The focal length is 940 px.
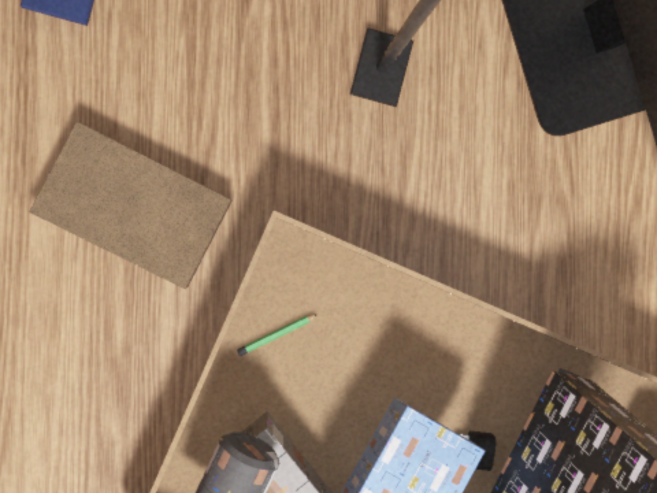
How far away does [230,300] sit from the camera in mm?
1106

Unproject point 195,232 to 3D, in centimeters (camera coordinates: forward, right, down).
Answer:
(106.3, -15.0, -1.6)

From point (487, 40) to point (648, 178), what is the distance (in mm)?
259

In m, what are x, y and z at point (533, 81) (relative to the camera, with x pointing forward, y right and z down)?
(1.110, 0.244, -0.197)

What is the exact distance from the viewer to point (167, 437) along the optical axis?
1.106 meters

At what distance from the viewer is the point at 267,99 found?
3.617 ft

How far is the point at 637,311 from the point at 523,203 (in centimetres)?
19.4

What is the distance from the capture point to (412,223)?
111.6 cm

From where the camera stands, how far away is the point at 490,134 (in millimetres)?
1119

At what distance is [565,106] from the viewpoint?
1.114 m

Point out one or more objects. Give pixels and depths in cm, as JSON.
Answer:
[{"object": "pencil", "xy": [275, 334], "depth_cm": 109.9}, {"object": "box", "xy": [403, 486], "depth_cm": 97.1}]

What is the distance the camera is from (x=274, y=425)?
3.537ft

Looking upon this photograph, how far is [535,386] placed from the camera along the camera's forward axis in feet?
3.699
